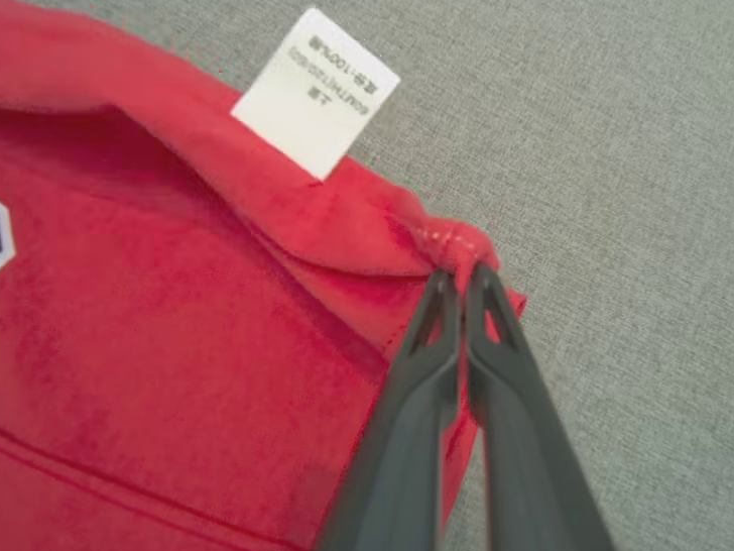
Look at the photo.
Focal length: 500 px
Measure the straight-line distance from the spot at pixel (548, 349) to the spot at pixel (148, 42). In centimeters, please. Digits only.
17.9
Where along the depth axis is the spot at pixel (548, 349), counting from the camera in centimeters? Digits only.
16.5
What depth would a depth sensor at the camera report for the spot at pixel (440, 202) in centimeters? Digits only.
17.5
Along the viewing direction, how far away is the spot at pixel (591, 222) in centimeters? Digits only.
17.7
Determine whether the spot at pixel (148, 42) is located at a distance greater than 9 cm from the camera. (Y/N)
Y.
